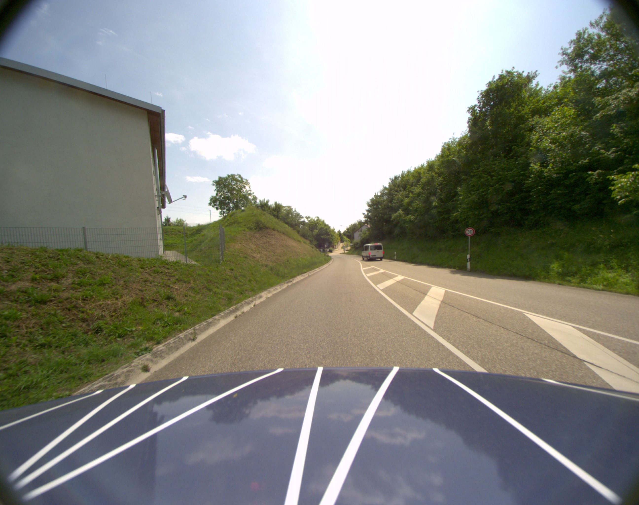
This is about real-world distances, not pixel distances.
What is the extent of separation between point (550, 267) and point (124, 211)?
18.0 m

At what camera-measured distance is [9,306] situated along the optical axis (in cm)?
325

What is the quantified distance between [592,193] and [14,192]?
72.3ft

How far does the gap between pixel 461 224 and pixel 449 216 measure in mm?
1318

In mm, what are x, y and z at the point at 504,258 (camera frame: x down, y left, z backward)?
(204, -11014, -13472)

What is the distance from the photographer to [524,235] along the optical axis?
13.7 metres

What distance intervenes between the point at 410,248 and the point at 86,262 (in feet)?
98.4

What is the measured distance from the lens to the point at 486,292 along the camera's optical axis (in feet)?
28.6

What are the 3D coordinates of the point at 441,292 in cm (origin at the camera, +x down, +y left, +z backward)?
(147, -480, -893)

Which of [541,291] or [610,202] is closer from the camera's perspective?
[541,291]

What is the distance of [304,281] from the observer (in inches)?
513

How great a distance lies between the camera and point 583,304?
6.50 m

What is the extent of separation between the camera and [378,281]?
12.3 m

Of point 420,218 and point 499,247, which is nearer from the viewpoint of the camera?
point 499,247

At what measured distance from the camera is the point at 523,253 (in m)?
12.6

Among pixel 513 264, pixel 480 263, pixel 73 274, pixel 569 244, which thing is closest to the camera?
pixel 73 274

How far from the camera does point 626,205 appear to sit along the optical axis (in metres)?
7.92

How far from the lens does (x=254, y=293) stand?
26.9 feet

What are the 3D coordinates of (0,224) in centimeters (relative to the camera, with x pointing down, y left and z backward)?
(-89, 938, -658)

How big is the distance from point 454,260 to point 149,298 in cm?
1955

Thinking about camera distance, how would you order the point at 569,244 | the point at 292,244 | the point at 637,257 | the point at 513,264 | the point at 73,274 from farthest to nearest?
the point at 292,244, the point at 513,264, the point at 569,244, the point at 637,257, the point at 73,274

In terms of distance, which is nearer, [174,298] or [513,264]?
[174,298]

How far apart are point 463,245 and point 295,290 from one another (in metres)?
15.6
